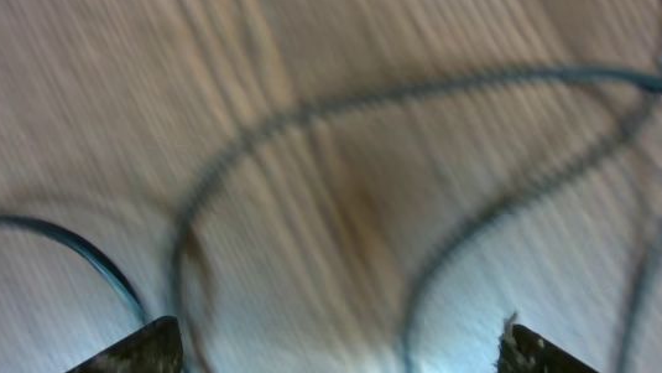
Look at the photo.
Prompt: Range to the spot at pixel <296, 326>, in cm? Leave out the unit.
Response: 16.1

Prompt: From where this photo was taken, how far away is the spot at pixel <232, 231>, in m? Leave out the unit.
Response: 0.163

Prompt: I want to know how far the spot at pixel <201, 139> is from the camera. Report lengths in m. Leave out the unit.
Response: 0.166

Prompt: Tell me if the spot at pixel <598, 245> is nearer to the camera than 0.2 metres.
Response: yes

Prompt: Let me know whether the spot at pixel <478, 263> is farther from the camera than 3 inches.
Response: yes

